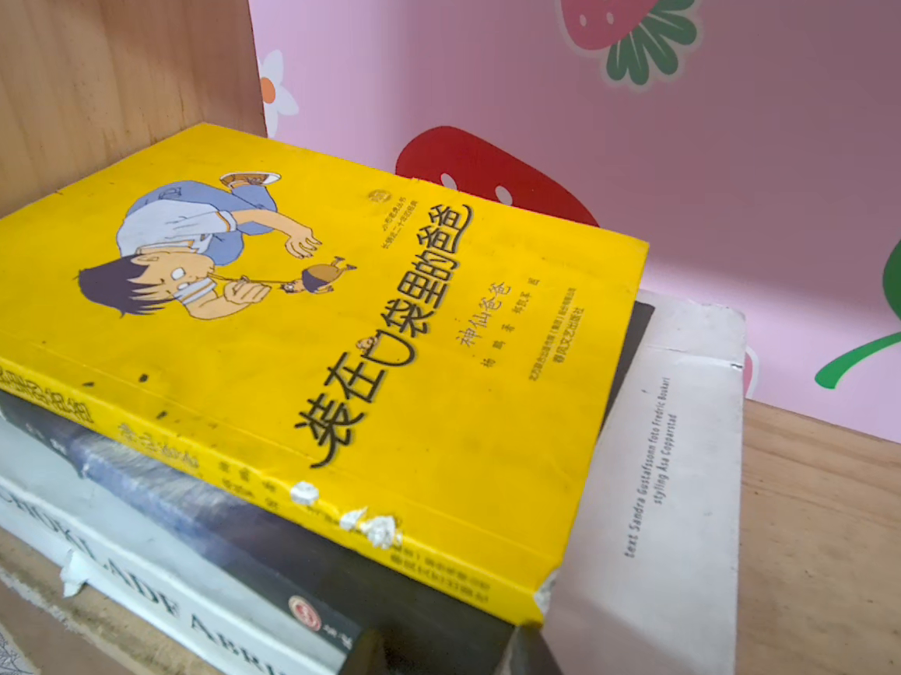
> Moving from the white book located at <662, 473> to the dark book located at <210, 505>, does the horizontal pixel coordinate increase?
no
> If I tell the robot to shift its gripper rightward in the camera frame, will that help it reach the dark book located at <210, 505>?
no
